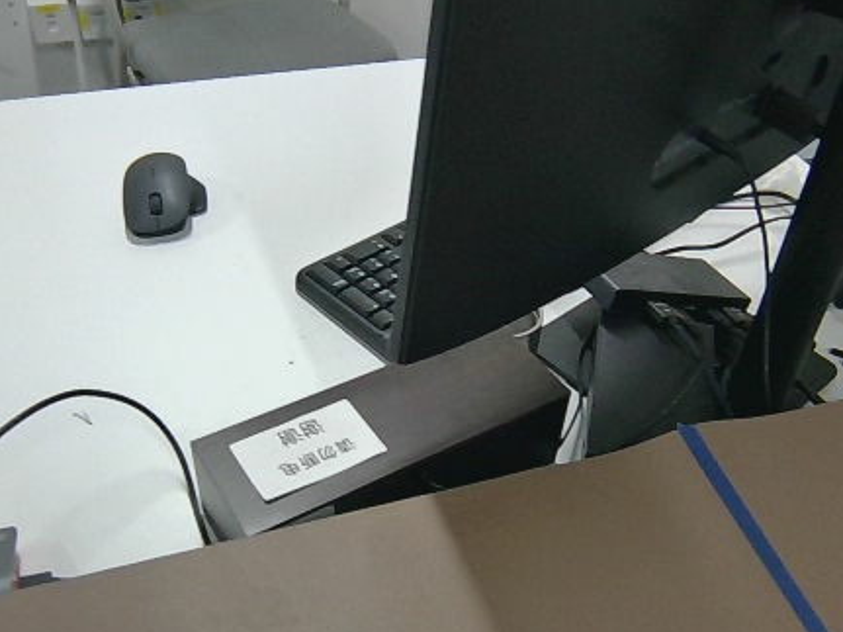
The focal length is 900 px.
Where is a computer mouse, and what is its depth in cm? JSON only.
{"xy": [163, 196], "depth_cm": 78.0}
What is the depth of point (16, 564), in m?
0.52
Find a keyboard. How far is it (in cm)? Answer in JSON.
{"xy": [351, 284], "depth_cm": 72.6}
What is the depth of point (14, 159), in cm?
85.8
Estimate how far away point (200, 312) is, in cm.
71.6
